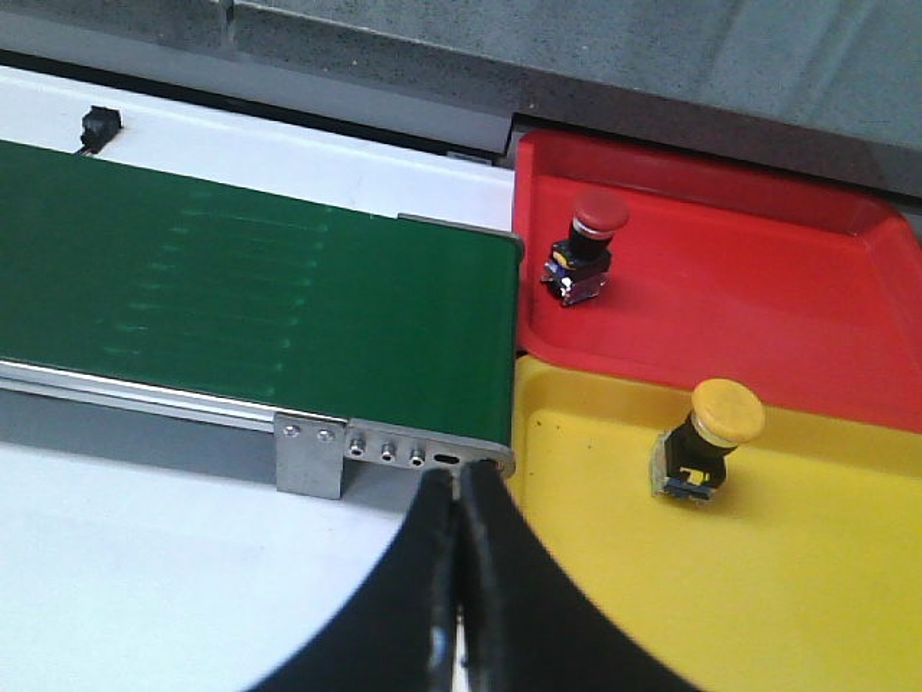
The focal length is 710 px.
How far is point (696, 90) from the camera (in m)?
0.546
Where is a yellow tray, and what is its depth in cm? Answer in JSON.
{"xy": [782, 584], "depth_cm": 38.2}
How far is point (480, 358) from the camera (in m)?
0.366
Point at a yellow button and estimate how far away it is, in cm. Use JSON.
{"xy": [728, 410], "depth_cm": 35.8}
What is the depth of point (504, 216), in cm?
55.7
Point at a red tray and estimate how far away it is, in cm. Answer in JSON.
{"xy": [772, 281], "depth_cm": 55.2}
